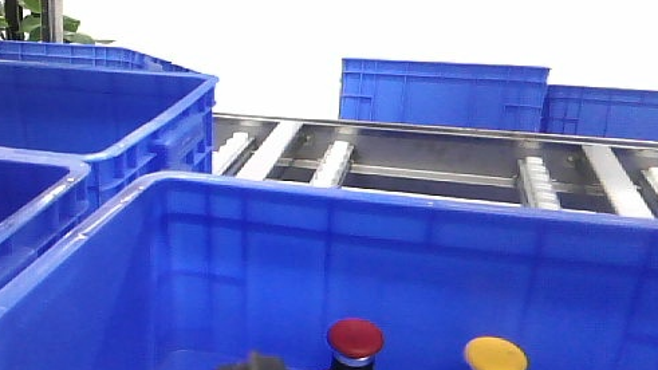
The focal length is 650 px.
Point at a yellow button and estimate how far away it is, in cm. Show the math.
Position in the image: (496, 358)
Edges: (465, 358), (527, 358)
Span in the image = 527 − 465 = 62 px
Physical span ≈ 3.7 cm
Distance from the camera = focal length × physical span / span in the image = 650 × 3.7 / 62 = 38.8 cm
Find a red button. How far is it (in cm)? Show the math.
Position in the image: (355, 338)
Edges: (327, 338), (383, 338)
Span in the image = 383 − 327 = 56 px
Physical span ≈ 3.7 cm
Distance from the camera = focal length × physical span / span in the image = 650 × 3.7 / 56 = 42.9 cm
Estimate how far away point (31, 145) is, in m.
0.859
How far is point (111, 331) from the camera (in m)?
0.434
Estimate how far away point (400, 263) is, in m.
0.453
